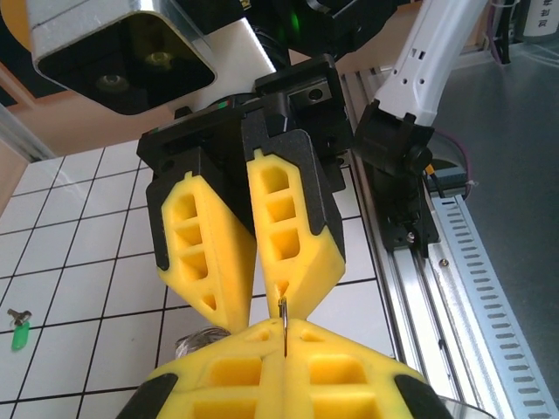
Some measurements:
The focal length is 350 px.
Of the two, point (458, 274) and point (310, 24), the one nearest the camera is point (310, 24).
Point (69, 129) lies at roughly 31 inches from the camera.
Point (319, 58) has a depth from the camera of 6 inches.
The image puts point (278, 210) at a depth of 5 inches.
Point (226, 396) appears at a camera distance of 2 inches.
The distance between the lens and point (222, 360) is 3 inches.
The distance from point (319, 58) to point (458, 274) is 15 inches.
